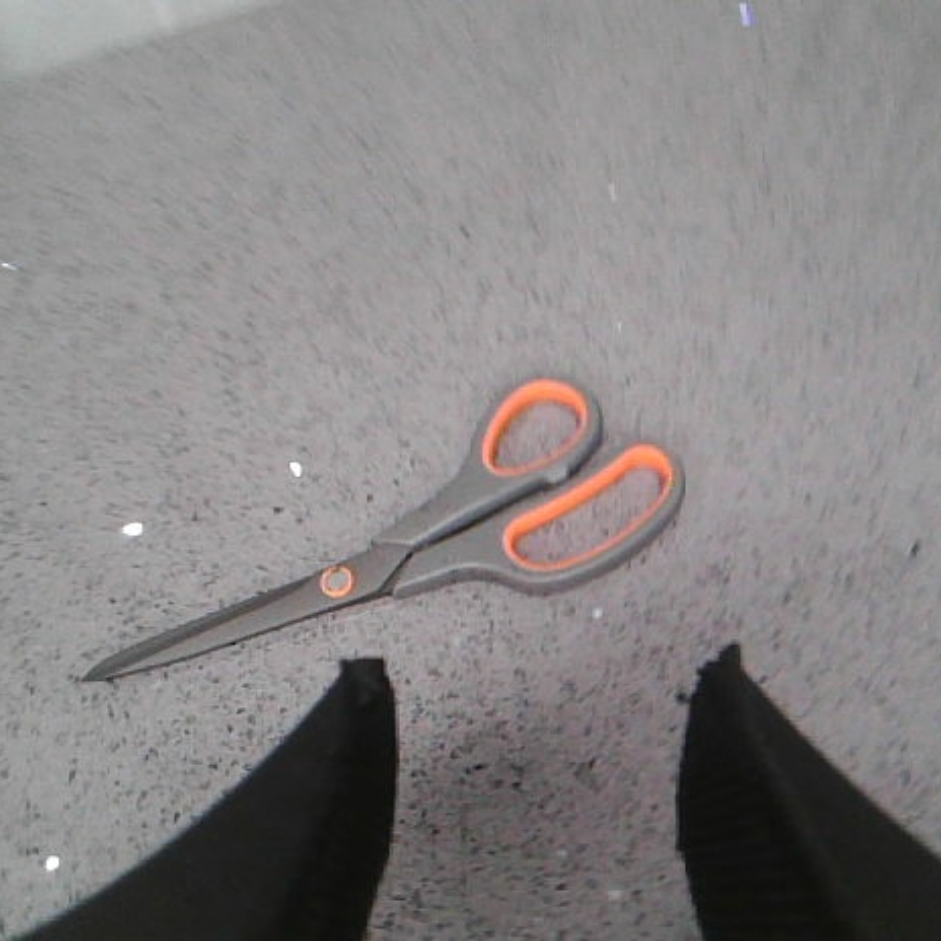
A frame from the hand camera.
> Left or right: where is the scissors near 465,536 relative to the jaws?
left
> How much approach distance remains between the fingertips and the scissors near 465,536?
19.8cm
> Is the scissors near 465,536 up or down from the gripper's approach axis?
down
